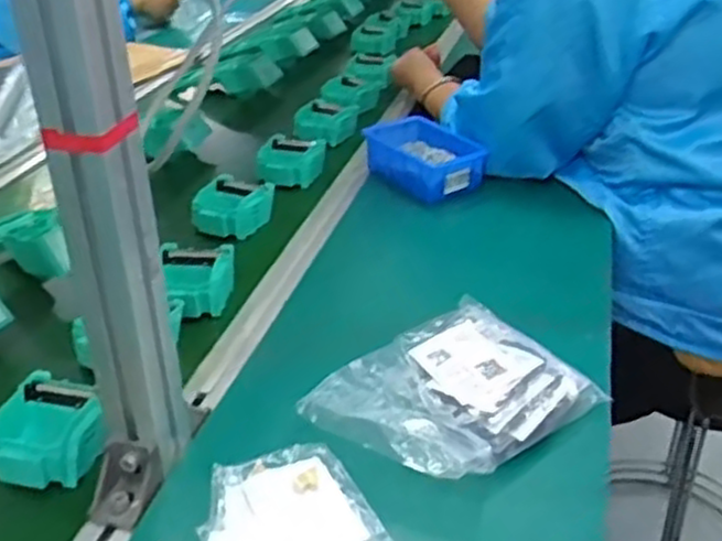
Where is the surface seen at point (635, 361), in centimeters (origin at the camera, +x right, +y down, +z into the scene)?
(34.8, 11.5, 102.6)

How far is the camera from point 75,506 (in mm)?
572

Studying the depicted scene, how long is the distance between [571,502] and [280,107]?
891 mm

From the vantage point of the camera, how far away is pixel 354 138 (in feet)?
3.599

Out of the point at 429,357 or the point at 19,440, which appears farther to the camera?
the point at 429,357

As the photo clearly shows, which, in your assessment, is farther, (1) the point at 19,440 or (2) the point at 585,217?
(2) the point at 585,217

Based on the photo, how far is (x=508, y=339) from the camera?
67.1 centimetres

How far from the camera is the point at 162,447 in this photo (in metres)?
0.566

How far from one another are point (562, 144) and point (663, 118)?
116mm

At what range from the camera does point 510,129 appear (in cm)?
94.4

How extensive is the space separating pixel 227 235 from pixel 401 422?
0.396m

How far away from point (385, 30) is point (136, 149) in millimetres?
1078

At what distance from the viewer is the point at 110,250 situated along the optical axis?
48.6cm

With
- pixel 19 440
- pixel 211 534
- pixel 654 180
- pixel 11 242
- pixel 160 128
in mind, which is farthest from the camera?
pixel 160 128

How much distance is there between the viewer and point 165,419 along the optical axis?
0.565 metres

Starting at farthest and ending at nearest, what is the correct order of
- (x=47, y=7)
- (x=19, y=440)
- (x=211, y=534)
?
(x=19, y=440)
(x=211, y=534)
(x=47, y=7)

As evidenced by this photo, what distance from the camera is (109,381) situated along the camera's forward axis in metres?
0.541

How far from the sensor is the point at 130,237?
486 millimetres

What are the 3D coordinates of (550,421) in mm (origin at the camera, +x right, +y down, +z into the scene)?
(144, 114, 615)

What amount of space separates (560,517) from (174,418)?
27.8cm

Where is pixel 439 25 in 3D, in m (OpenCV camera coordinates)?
(0.160, -0.501, 1.619)

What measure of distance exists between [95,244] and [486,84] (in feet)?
1.941

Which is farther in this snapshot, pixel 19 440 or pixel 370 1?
pixel 370 1
